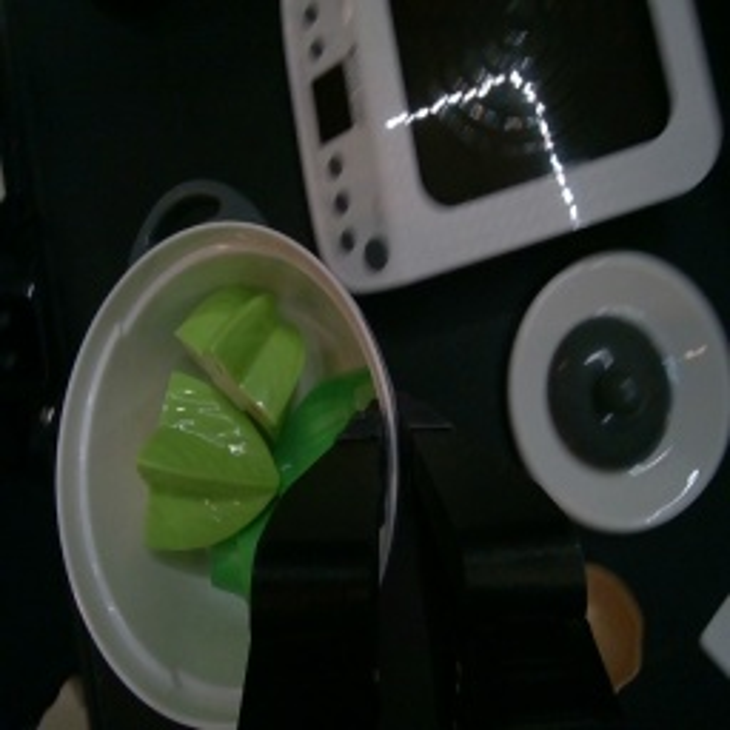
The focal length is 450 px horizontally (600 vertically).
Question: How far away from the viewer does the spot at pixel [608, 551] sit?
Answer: ~197 mm.

